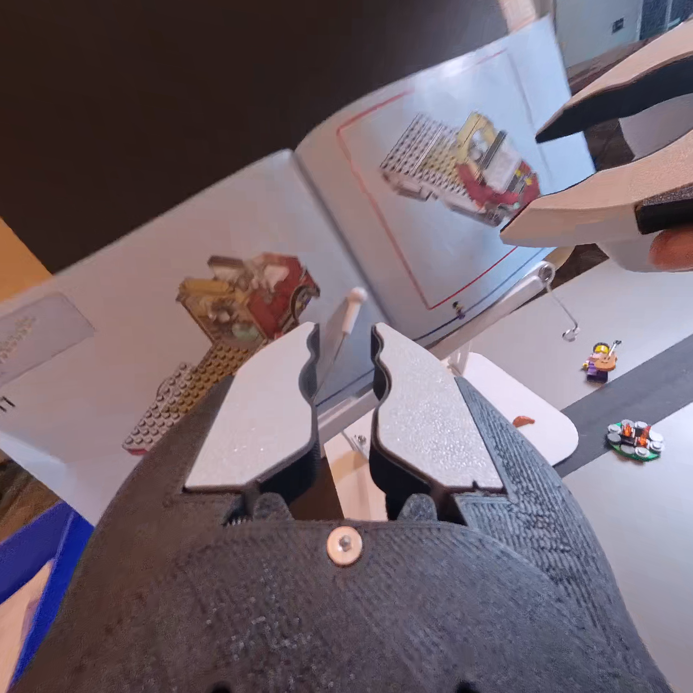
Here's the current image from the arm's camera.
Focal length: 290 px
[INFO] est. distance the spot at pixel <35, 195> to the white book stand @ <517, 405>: 37.4 centimetres
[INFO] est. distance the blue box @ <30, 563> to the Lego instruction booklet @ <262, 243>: 46.1 centimetres
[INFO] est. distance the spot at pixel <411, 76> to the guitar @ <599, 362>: 29.2 centimetres
